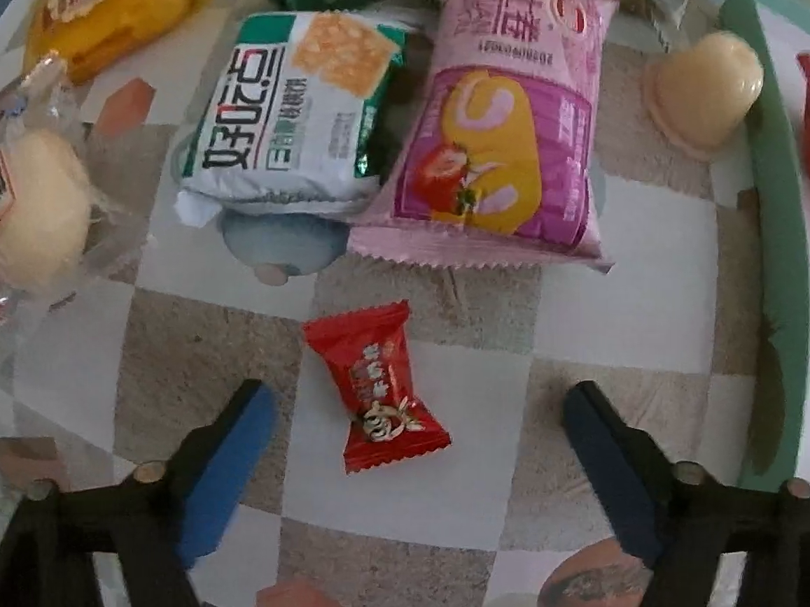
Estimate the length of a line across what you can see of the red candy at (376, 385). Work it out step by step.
True span ≈ 4.3 cm
Opposite edges: (353, 311), (400, 460)
Apparent span = √((400 − 353)² + (460 − 311)²) = 156 px
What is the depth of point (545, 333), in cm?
12.5
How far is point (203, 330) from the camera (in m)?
0.126
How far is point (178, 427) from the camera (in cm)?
12.0
